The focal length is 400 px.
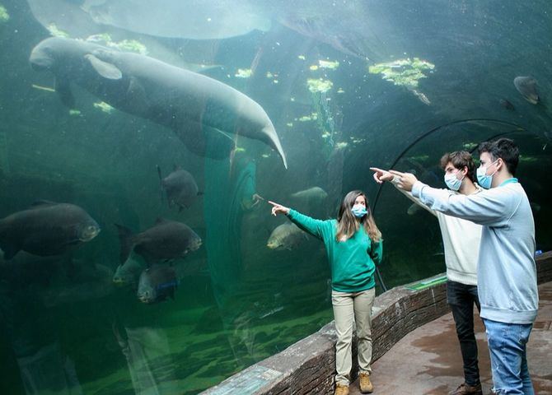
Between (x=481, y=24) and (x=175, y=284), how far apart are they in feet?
17.2

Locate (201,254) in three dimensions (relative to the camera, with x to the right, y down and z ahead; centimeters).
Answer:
(-128, 98, 689)

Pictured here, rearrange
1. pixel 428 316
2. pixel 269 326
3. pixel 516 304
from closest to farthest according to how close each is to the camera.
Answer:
pixel 516 304
pixel 428 316
pixel 269 326

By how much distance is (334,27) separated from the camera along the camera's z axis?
6383 mm

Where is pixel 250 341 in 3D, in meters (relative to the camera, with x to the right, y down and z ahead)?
(-0.48, 2.68, 7.50)

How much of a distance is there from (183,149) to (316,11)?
10.2 ft

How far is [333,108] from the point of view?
29.1ft

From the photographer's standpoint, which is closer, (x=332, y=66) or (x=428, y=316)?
(x=428, y=316)

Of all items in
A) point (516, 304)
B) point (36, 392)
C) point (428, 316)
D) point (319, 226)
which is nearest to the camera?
point (516, 304)

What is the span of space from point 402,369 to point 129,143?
17.0 ft

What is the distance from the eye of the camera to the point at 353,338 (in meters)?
3.71

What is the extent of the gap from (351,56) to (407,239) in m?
6.85

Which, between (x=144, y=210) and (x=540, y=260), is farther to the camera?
(x=540, y=260)

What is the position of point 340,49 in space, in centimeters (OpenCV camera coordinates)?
(117, -268, 728)

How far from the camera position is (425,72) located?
7.06 m

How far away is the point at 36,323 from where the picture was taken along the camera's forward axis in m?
5.00

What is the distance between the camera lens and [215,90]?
21.9 feet

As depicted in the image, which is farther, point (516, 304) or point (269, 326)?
point (269, 326)

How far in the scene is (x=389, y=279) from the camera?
1152 cm

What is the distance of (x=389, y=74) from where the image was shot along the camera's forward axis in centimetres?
762

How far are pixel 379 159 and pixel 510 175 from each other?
8177 mm

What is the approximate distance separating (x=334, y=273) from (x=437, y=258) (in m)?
10.4

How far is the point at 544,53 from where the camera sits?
5.05 m
